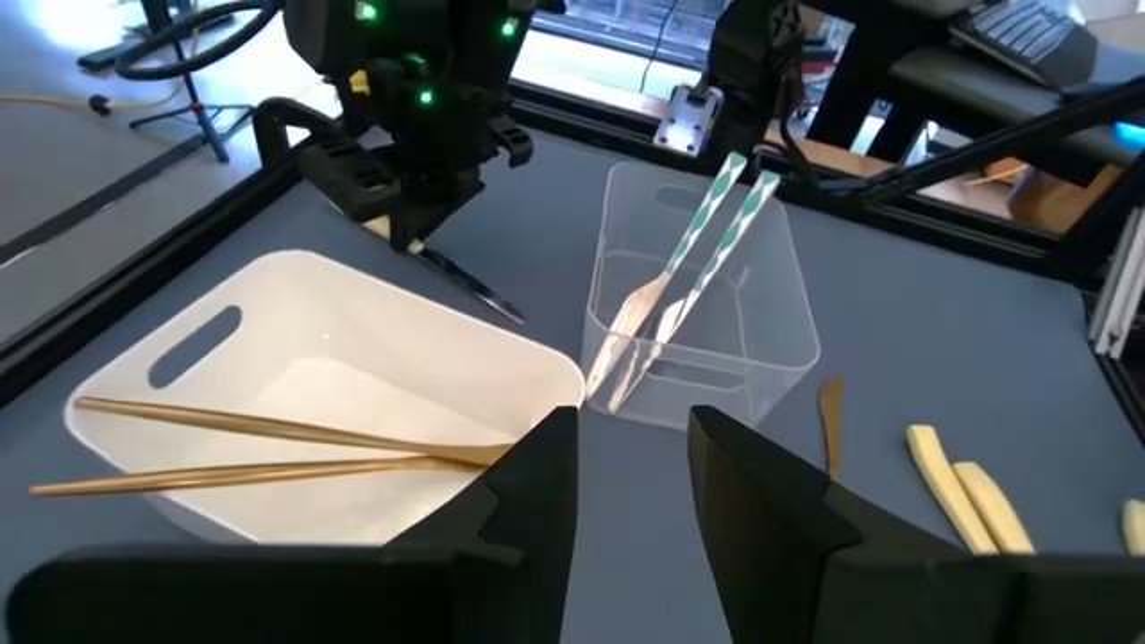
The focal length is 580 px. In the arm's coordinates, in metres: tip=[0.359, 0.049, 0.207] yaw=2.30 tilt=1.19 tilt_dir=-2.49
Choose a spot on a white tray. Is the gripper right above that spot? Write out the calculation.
White tray: at (351, 356)
Where the gripper would land: below the picture
Error right in the picture ~ -0.120 m
Error up in the picture ~ 0.187 m
Picture right, in the arm's axes = (cos(yaw), sin(yaw)) = (cos(2.30), sin(2.30)) = (-0.666, 0.746)
Picture up, in the arm's axes = (-sin(yaw), cos(yaw)) = (-0.746, -0.666)
Move = error right * picture right + error up * picture up = -0.120 * (-0.666, 0.746) + 0.187 * (-0.746, -0.666) = (-0.060, -0.214) m
New position = tip + move = (0.359, 0.049) + (-0.060, -0.214) = (0.299, -0.165) m
Distance to move = sqrt((-0.060)**2 + (-0.214)**2) = 0.222 m
Lined up (within 0.02 m)? 0.222 >= 0.02, so no
